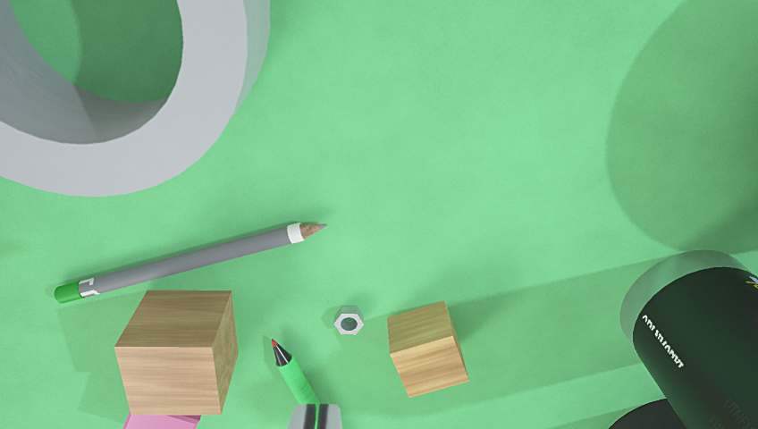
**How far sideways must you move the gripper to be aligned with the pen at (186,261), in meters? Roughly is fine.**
0.07 m to the left

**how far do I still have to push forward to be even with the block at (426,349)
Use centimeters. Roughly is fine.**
10 cm

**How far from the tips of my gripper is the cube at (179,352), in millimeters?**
124 mm

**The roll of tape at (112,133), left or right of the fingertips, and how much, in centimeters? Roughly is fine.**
8 cm to the left

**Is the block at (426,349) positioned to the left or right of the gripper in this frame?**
right

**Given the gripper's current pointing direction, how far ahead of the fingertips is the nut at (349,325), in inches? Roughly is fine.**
5 in

